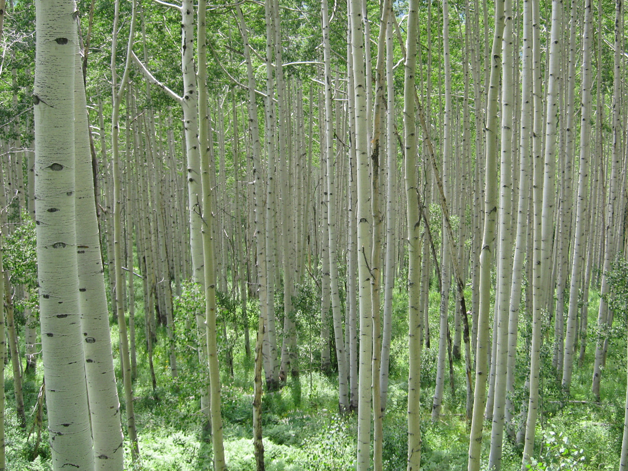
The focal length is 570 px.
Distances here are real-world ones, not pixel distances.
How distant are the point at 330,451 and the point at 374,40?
5.53 m

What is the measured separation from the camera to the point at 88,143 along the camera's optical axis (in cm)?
271

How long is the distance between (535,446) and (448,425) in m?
1.83

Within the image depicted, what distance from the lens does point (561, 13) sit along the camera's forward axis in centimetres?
473

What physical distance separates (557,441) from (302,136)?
32.4 feet

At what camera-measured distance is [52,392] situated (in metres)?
2.35

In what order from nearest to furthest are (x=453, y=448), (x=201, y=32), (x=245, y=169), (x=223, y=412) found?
(x=201, y=32) < (x=453, y=448) < (x=223, y=412) < (x=245, y=169)

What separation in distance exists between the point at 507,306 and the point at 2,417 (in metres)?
4.20

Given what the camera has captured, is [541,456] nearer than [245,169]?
Yes

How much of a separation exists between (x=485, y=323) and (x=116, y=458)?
2377 mm

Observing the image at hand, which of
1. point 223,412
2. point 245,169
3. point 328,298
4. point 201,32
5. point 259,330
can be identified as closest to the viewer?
point 201,32

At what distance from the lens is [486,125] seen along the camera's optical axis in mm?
3638

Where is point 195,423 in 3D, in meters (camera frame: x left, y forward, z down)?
(1.82, 8.97, 2.88)

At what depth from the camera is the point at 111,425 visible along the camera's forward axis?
278 centimetres

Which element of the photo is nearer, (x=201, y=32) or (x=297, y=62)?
(x=201, y=32)

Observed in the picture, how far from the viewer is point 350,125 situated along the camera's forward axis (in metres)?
5.84

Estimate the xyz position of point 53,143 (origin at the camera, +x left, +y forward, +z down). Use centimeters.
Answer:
(102, 227, -36)

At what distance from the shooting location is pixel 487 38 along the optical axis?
8.94m

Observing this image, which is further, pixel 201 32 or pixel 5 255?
pixel 5 255

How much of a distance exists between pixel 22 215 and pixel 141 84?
14.2ft

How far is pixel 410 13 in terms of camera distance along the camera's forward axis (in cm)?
326

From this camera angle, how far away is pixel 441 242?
10.7 metres

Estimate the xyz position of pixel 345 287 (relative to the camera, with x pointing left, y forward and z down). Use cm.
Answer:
(-72, 1305, 119)
